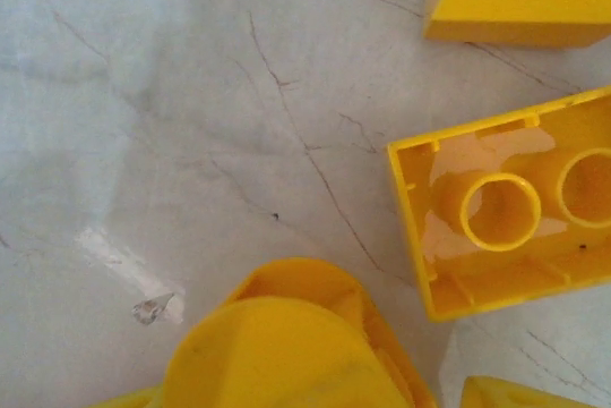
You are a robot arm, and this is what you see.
1. If this photo were printed across a two-page spread, which page would the upturned yellow brick at <541, 187> be on, right or left?
right
2. In a swap of the upturned yellow brick at <541, 187> and the round yellow lego at <292, 368>, is the round yellow lego at <292, 368>'s trip across the image toward the left or right?
right
